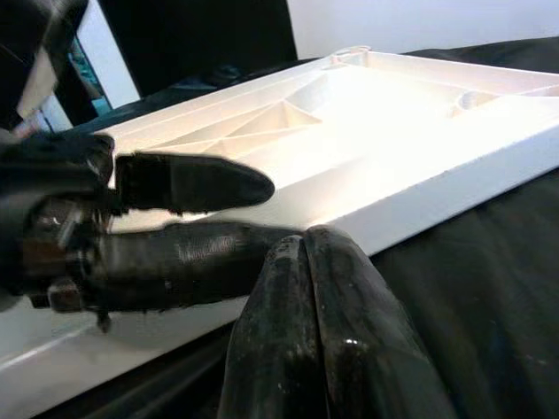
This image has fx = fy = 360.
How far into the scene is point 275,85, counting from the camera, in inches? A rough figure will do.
Looks like 13in.
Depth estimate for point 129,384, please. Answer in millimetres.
Maybe 153mm.
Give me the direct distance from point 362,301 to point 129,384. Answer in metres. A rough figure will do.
I get 0.13m.
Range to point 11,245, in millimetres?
It's about 87mm away.
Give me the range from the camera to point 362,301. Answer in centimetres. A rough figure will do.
Roughly 6cm.
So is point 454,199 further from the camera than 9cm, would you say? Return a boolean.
True
